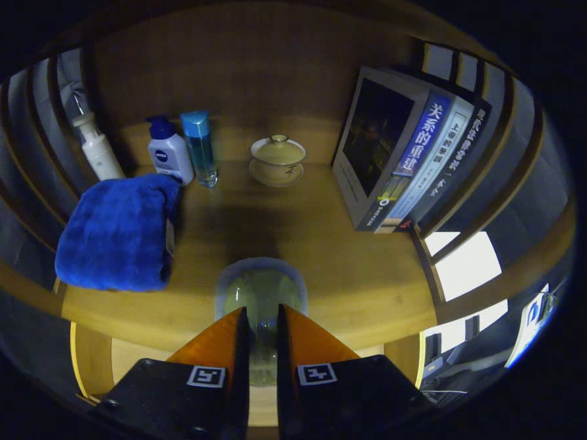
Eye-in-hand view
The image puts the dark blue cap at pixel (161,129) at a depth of 23 cm.
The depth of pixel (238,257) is 24 cm.
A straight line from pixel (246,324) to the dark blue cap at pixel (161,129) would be 29 cm long.
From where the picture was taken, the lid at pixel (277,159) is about 29 cm away.
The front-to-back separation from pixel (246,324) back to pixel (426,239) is 14 cm.
